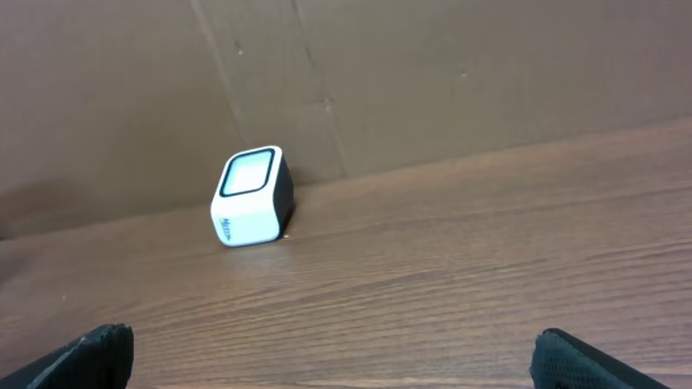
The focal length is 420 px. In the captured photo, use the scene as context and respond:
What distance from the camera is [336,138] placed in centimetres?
63.2

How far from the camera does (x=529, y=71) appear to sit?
0.543 m

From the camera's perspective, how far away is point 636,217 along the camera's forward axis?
0.396m

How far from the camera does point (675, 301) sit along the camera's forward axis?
30.4 cm

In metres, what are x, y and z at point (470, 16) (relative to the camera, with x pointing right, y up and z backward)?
(0.155, 0.222, -0.525)

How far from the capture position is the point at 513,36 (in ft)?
1.731

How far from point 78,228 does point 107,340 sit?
85.4cm

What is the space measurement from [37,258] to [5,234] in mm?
250

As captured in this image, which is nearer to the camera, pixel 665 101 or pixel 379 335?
pixel 379 335

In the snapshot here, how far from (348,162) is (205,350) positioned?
0.352m

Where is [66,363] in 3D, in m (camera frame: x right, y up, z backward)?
(-0.049, -0.030, -0.072)

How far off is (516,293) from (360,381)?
5.78 inches

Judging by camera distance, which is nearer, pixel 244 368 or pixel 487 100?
pixel 244 368

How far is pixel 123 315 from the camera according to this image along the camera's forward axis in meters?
0.479

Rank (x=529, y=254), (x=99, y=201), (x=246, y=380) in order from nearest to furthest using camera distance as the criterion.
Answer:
(x=246, y=380), (x=529, y=254), (x=99, y=201)

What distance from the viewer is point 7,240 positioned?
2.801ft

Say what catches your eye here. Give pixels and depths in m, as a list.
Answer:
- brown cardboard wall [442, 53]: 0.551 m
- scanner [249, 196]: 0.528 m

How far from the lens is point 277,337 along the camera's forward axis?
1.242 ft
